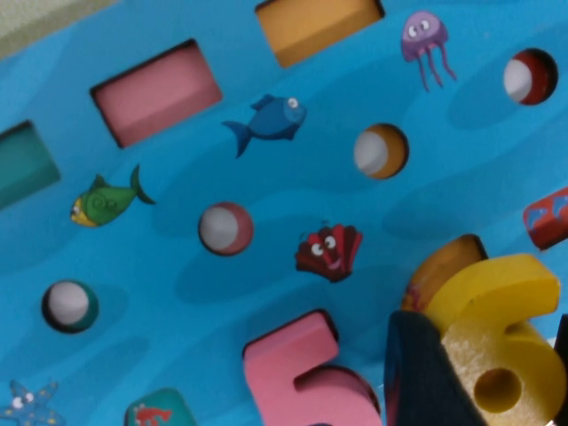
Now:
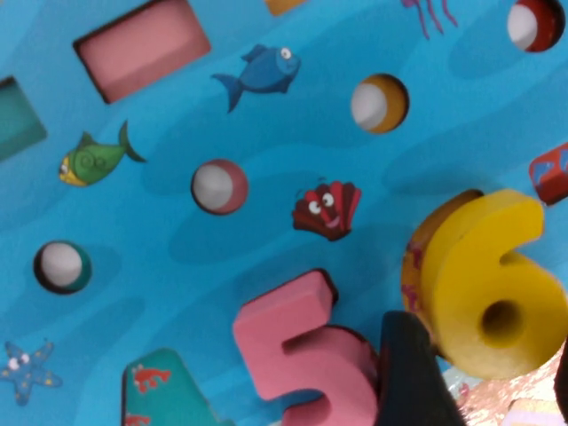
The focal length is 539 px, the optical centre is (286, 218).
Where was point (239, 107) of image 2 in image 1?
[247, 153]
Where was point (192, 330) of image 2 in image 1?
[195, 370]
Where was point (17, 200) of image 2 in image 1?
[28, 239]
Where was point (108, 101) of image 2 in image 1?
[122, 145]
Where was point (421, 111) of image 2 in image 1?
[420, 159]
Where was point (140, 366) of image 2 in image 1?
[142, 406]
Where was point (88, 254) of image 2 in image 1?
[95, 293]
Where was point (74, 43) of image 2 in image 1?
[92, 90]
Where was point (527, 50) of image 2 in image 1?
[522, 102]
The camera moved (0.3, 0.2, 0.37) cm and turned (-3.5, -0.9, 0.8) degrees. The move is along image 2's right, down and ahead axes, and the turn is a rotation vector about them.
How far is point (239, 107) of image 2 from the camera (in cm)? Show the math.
In image 1: (247, 153)
Lens distortion: small
With the camera's turn undone = (247, 153) rotated by (3.5, 0.9, -0.8) degrees = (254, 120)
Parallax in x = 254 − 239 = 15 px
Pixels from centre = 254 − 286 = -32 px
Depth = (focal length × move right − pixels from centre × move ahead) ÷ parallax = (539 × 0.3 − (-32) × 0.37) ÷ 15 = (161.7 − (-11.84)) ÷ 15 = 173.54 ÷ 15 = 11.6 cm
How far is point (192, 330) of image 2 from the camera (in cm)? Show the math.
In image 1: (195, 370)
Lens distortion: small
With the camera's turn undone = (195, 370) rotated by (3.5, 0.9, -0.8) degrees = (207, 336)
Parallax in x = 207 − 192 = 15 px
Pixels from centre = 207 − 286 = -79 px
Depth = (focal length × move right − pixels from centre × move ahead) ÷ parallax = (539 × 0.3 − (-79) × 0.37) ÷ 15 = (161.7 − (-29.23)) ÷ 15 = 190.93 ÷ 15 = 12.7 cm
